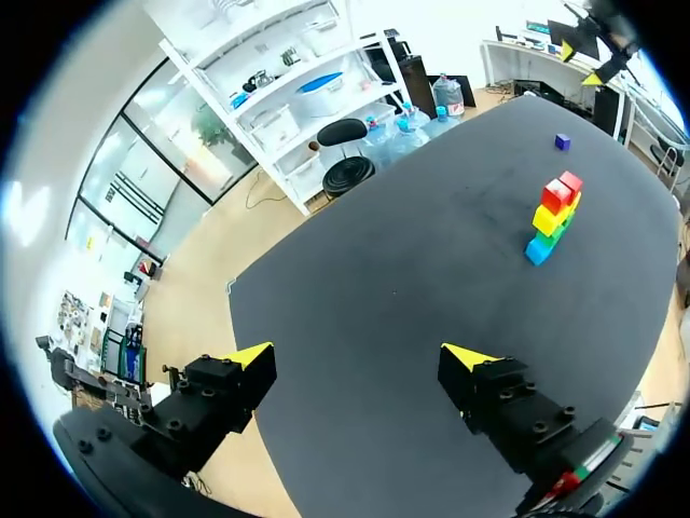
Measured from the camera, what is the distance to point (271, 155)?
1.283 meters

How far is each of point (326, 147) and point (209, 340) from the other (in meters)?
1.762

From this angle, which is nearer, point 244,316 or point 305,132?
point 244,316

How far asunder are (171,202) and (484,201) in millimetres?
3637

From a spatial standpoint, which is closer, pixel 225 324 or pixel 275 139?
pixel 275 139

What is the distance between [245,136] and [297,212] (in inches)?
31.98

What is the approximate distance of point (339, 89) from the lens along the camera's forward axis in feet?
3.651

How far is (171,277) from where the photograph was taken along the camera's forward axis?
2.387m

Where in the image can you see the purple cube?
(562, 141)

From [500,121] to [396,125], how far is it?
88.1cm

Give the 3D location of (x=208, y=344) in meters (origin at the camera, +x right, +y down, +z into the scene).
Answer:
(-1.218, 0.669, 1.510)

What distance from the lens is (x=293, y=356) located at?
34.8cm

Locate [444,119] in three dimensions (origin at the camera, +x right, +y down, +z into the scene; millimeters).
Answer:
(532, -863, 1078)

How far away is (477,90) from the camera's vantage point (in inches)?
72.01

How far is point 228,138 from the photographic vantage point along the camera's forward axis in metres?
2.306

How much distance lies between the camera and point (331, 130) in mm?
1124

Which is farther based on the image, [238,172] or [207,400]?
[238,172]

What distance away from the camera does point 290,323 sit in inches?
15.08
